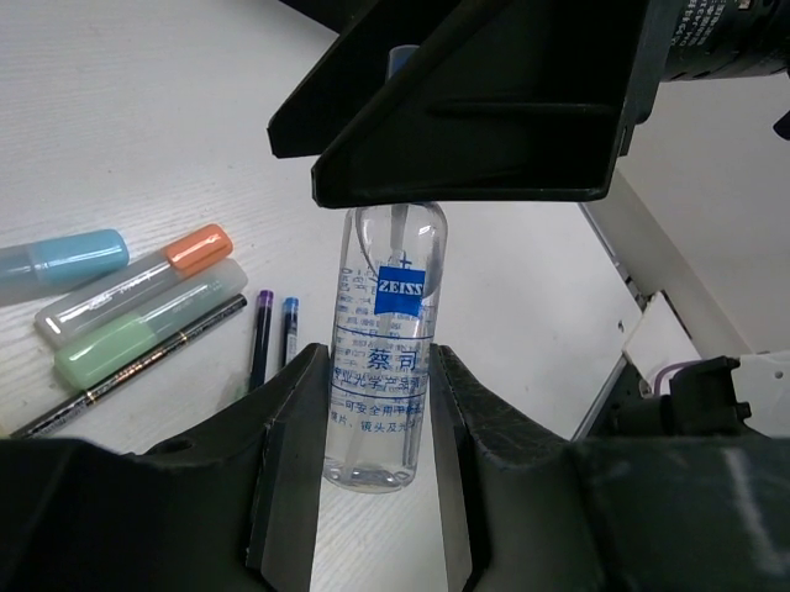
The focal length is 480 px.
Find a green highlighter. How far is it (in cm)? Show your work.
Position in the image: (105, 350)
Opposite edges: (63, 375), (239, 265)
Apparent size = sqrt((239 - 63)^2 + (375 - 265)^2) = 208 px
Actual size: about 11.7 cm
Distance = focal length * actual size / apparent size = 480 * 11.7 / 208 = 27.0 cm
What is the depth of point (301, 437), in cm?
10.1
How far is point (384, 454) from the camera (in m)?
0.139
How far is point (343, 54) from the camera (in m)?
0.152
